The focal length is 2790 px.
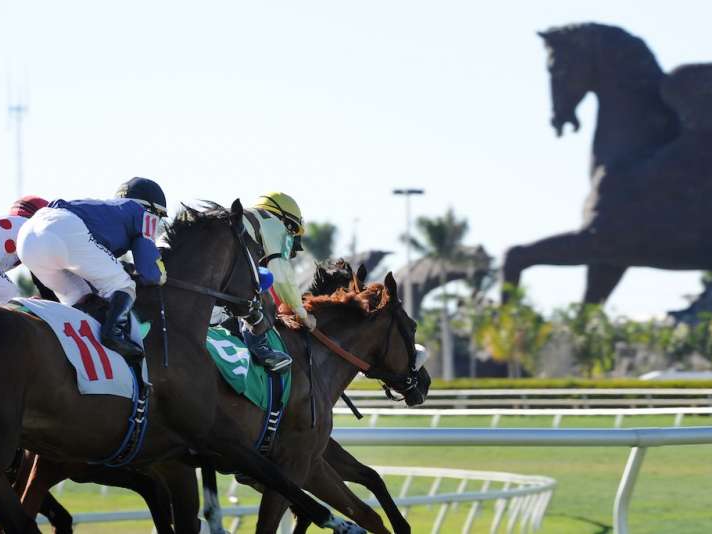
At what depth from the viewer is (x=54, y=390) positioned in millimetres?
8637

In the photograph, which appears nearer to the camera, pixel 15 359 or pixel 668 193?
pixel 15 359

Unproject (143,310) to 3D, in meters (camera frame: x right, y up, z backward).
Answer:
(-0.77, -0.16, -10.04)

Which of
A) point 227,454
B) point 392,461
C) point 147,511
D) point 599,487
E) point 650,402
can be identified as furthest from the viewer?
point 650,402

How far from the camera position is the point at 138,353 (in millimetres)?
9286

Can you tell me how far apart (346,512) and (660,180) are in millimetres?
66566

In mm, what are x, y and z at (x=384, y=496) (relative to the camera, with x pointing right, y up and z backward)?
(129, -1039, -12618)

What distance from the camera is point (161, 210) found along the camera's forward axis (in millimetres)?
10958

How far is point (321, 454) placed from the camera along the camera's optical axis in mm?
11882

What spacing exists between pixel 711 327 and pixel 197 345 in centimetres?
6756

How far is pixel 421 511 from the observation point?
22721mm

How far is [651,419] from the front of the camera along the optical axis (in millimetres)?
37830

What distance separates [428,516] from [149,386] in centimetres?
1275

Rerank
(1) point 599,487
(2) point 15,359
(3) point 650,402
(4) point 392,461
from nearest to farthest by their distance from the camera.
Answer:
(2) point 15,359
(1) point 599,487
(4) point 392,461
(3) point 650,402

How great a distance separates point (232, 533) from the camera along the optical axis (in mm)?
12279

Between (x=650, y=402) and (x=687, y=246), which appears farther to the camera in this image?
(x=687, y=246)

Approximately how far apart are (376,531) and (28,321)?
3.98 m

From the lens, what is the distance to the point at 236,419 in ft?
34.7

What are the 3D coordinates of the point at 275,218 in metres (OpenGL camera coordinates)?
(-0.37, 0.22, -12.65)

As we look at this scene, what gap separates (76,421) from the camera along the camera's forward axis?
8832 millimetres

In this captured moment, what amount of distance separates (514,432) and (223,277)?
1.31 meters

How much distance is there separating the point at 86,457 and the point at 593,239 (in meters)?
65.9

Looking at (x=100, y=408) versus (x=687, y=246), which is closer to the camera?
(x=100, y=408)
